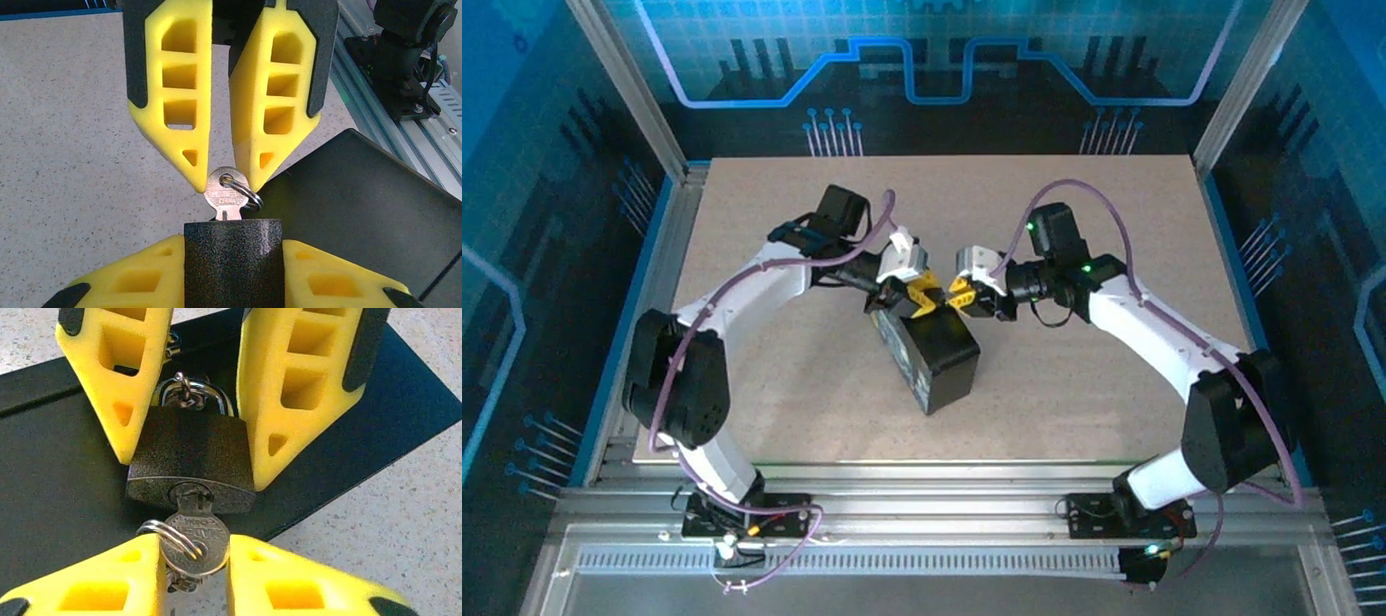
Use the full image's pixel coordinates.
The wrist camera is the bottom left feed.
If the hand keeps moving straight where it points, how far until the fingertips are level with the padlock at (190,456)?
0.6 in

